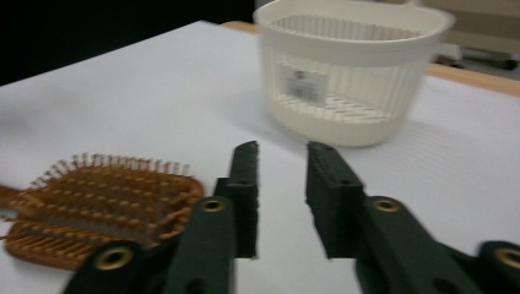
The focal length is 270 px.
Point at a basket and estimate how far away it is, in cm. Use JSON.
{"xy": [347, 49], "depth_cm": 18.2}
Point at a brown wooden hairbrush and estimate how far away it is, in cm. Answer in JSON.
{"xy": [106, 199], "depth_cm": 18.8}
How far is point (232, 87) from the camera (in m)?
0.350
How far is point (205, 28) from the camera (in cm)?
55.1
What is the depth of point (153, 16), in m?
1.353
